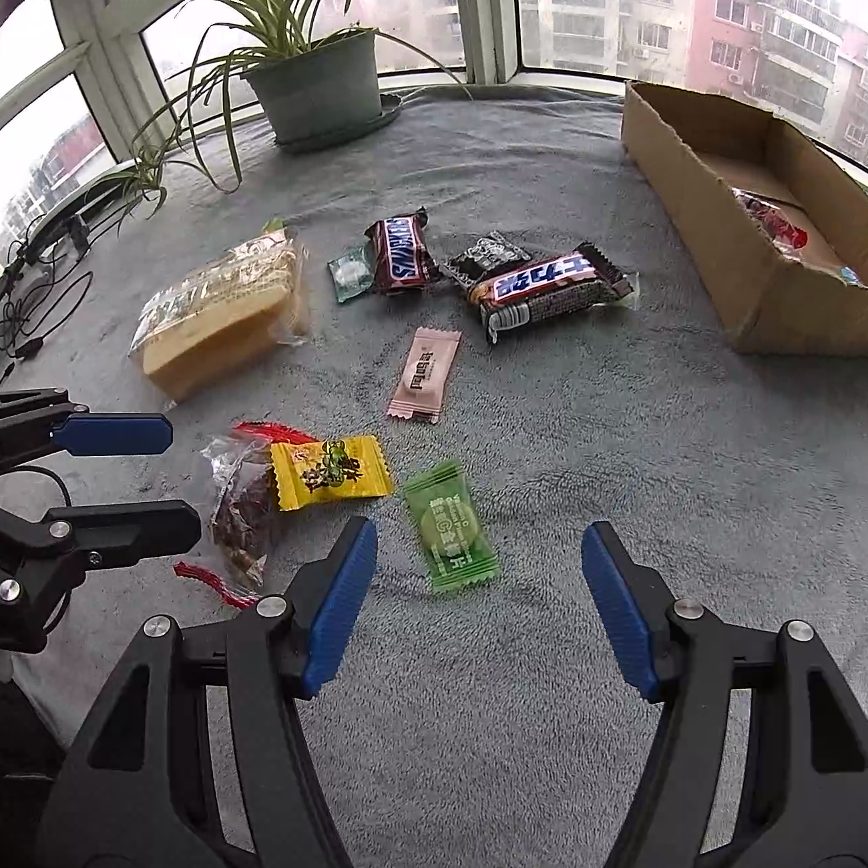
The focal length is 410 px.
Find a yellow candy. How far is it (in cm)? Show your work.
Location: (334, 468)
Edges: (327, 441), (336, 500)
Apparent size = √((336 − 327)² + (500 − 441)²) = 60 px
True size ≈ 2.3 cm
Depth = focal length × true size / apparent size = 410 × 2.3 / 60 = 15.7 cm
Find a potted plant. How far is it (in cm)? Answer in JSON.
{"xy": [315, 89], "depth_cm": 27.1}
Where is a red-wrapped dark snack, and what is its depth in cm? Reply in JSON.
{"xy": [404, 263], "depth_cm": 20.0}
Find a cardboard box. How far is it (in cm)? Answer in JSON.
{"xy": [698, 145], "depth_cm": 27.3}
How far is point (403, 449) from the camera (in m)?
0.17
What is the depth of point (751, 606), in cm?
11.9
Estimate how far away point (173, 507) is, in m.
0.10
